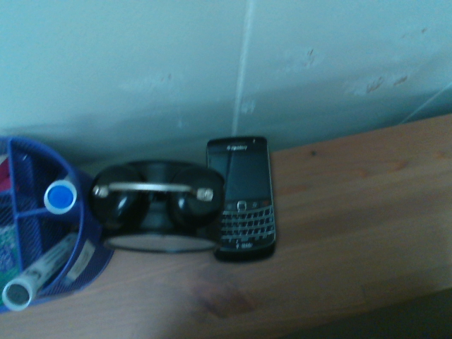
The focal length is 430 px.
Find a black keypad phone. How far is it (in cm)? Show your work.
Pixel: (244, 198)
Opposite edges: (236, 138), (246, 254)
Span in the image = sqrt((246 - 236)**2 + (254 - 138)**2) = 116 px
Real span ~ 10.9 cm
Depth = focal length * real span / span in the image = 430 * 10.9 / 116 = 40.4 cm
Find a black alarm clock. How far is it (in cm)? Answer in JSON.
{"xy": [155, 205], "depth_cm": 30.9}
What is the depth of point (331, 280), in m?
0.399
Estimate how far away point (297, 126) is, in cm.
46.4
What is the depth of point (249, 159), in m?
0.404
